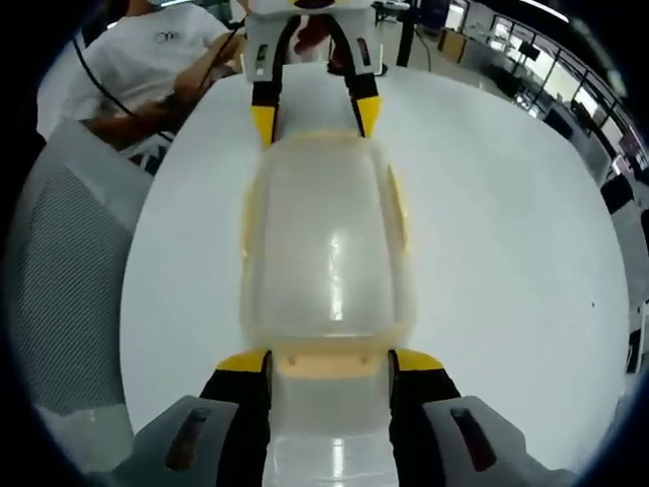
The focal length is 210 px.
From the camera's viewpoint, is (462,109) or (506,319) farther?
(462,109)

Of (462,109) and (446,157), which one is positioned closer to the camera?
(446,157)

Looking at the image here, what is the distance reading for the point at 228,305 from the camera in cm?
13.4

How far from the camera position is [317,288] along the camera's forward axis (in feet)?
0.424

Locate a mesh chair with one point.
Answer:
(71, 265)

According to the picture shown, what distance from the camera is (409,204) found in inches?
6.46

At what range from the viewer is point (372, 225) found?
145mm

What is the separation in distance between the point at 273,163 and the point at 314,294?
0.116 m

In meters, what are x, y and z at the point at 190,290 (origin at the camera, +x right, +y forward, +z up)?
(-0.106, 0.137, -0.031)

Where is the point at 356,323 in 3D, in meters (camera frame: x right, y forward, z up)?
(0.017, 0.123, -0.044)

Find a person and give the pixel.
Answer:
(153, 61)

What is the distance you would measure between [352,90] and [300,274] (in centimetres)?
15.5

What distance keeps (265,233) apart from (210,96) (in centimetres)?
31.3

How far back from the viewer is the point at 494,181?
0.593 feet

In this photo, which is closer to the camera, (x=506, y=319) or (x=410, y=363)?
(x=410, y=363)

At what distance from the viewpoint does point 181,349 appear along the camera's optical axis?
0.120m

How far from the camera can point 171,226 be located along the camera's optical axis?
0.158 m

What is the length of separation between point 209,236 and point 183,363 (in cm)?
10.4

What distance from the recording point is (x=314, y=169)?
0.160 m
